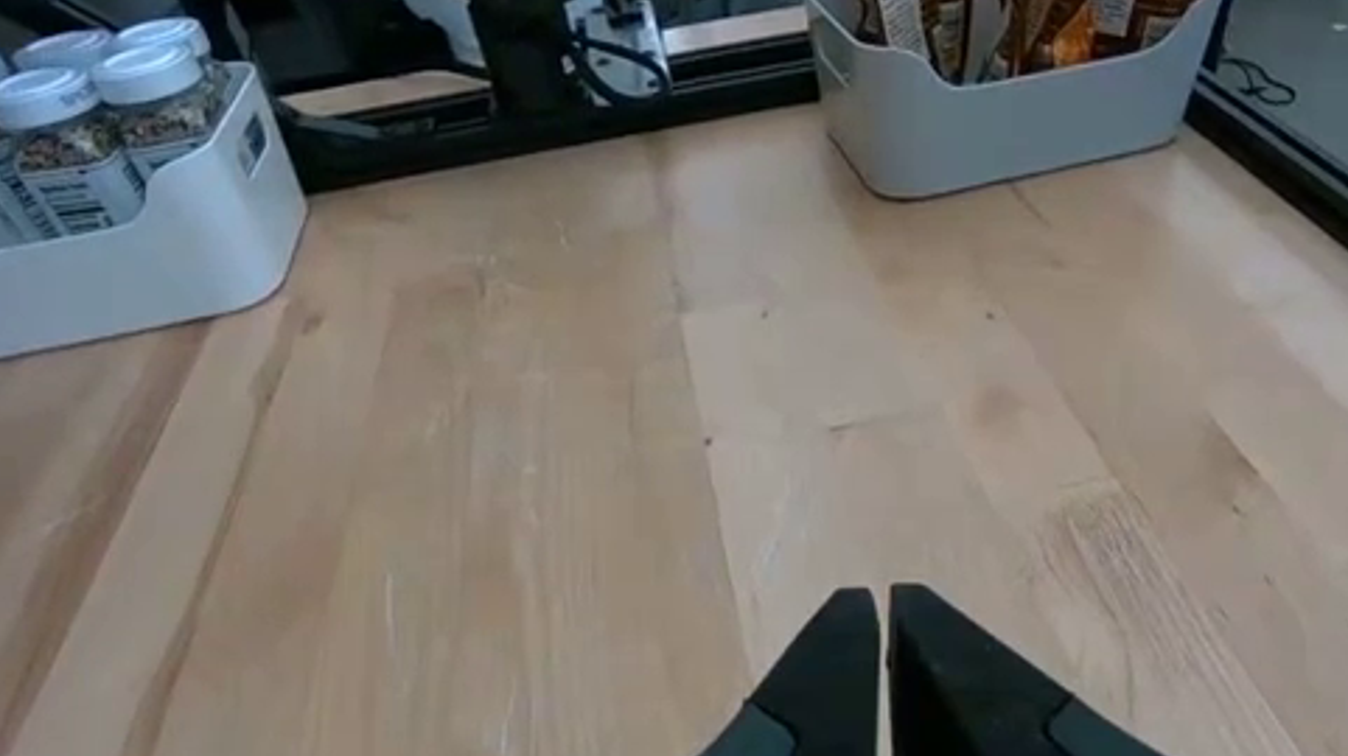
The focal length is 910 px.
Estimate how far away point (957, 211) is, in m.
0.47
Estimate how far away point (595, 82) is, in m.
0.57
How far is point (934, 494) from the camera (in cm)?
32.5
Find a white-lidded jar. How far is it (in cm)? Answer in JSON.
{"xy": [71, 163], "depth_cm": 42.9}
